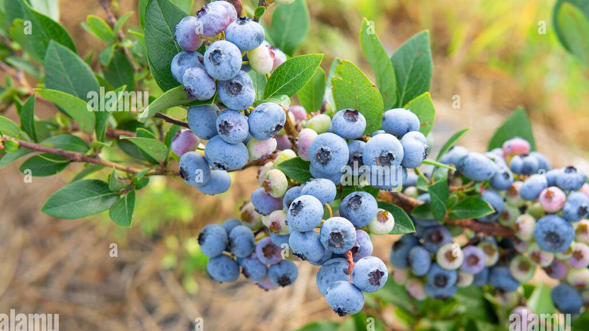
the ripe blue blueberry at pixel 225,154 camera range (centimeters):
29.3
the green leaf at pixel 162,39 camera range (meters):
0.293
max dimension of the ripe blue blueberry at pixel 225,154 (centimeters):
1.6
